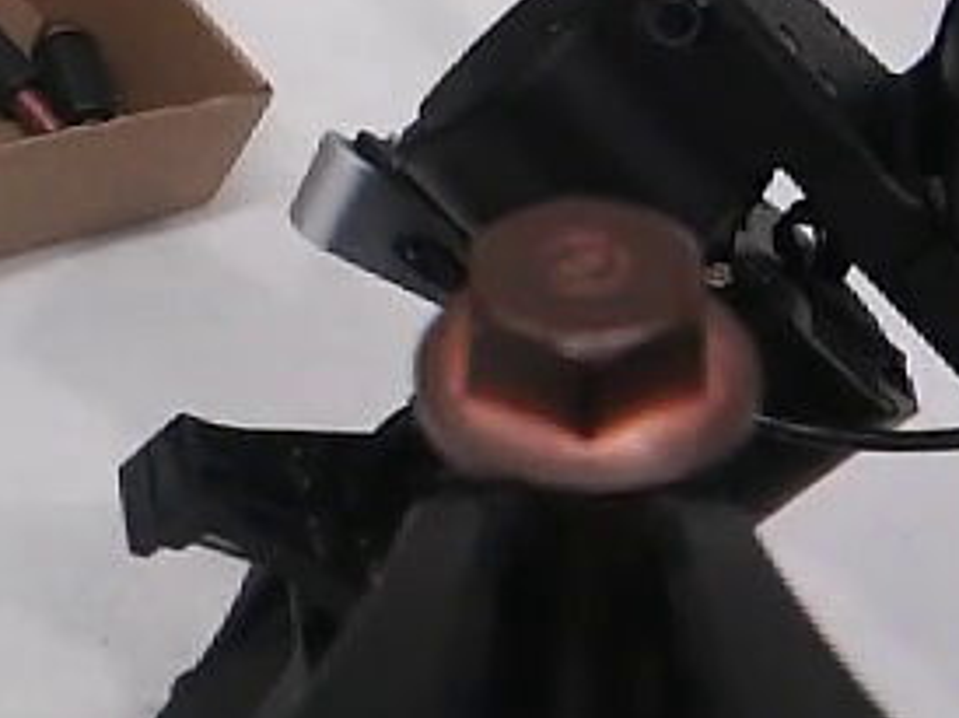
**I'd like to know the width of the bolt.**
1.9cm

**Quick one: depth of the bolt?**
9.3cm

